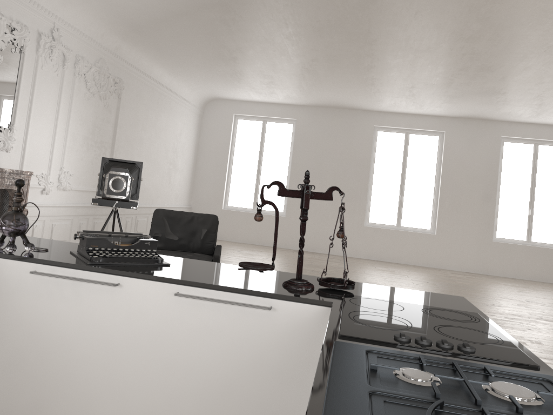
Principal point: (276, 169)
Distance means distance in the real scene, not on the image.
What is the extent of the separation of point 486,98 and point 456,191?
2912mm

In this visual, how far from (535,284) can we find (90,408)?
36.8ft

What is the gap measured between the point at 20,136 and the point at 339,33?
15.4 ft

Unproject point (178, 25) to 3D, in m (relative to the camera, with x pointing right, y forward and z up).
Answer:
(-1.56, 7.62, 2.29)

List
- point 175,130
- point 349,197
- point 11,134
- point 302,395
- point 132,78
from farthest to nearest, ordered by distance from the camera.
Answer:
1. point 349,197
2. point 175,130
3. point 132,78
4. point 11,134
5. point 302,395

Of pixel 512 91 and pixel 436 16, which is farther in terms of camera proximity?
pixel 512 91

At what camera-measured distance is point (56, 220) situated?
7.25 m

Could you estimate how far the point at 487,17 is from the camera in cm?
601

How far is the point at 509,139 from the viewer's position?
473 inches

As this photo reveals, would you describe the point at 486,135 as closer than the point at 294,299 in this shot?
No

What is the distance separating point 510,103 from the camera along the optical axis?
33.2 feet

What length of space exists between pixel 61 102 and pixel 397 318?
675 centimetres

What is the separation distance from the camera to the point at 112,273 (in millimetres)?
1882

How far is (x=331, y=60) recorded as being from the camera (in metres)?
8.56

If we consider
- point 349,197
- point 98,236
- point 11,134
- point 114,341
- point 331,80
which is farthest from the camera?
point 349,197

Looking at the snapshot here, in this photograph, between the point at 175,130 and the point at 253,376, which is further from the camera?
the point at 175,130

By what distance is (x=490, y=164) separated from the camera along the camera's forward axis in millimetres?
11894

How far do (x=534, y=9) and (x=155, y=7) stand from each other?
5031mm

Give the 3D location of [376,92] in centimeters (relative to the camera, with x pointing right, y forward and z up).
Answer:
(218, 1044, 169)

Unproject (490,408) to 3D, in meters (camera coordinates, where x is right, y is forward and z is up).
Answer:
(0.40, 0.89, -0.44)

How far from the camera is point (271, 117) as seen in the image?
42.7 ft

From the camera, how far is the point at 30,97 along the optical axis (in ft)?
21.0

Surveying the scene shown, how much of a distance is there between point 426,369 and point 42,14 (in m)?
6.90
